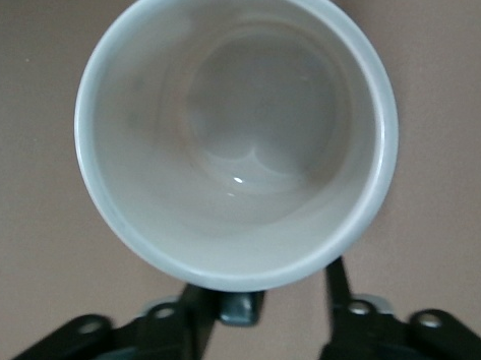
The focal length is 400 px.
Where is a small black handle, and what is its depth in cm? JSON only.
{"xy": [237, 304], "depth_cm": 13.8}
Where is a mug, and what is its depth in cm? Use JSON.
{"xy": [235, 130], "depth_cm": 19.9}
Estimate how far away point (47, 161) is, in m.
0.203
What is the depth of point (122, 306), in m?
0.213
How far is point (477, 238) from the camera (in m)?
0.205
